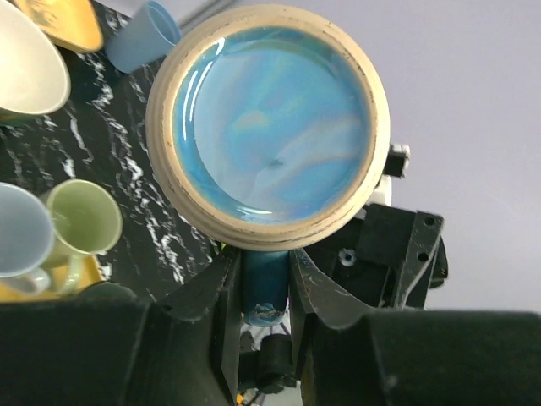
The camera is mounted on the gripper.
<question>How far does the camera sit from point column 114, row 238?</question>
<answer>390 mm</answer>
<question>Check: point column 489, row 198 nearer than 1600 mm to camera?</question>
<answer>yes</answer>
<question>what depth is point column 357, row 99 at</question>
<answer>105 mm</answer>
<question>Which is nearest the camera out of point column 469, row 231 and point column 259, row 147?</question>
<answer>point column 259, row 147</answer>
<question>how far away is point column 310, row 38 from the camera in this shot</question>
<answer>103 mm</answer>
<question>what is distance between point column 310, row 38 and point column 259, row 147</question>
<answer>38 mm</answer>
